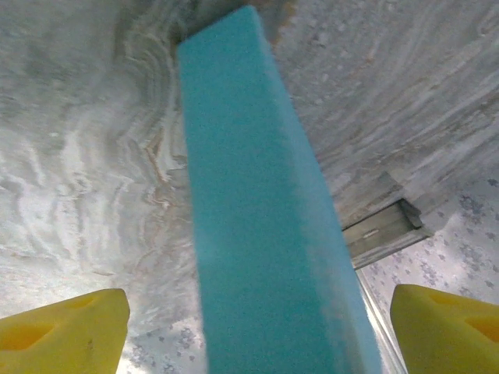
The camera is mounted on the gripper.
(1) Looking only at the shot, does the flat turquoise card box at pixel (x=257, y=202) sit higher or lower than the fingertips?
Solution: The flat turquoise card box at pixel (x=257, y=202) is higher in the shot.
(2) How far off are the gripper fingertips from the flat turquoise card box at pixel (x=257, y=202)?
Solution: The flat turquoise card box at pixel (x=257, y=202) is located 4.4 cm from the end effector's fingertips.
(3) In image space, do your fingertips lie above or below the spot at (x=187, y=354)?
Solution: The fingertips appear above the spot at (x=187, y=354) in the image.
